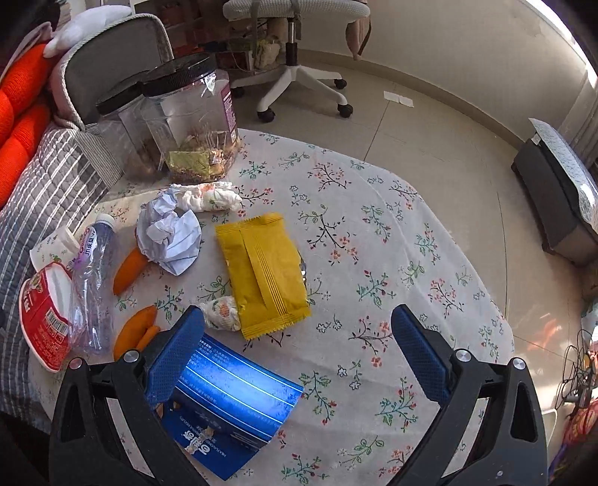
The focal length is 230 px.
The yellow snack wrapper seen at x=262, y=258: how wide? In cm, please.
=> 6.2 centimeters.
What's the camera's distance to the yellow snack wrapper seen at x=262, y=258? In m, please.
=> 0.201 meters.
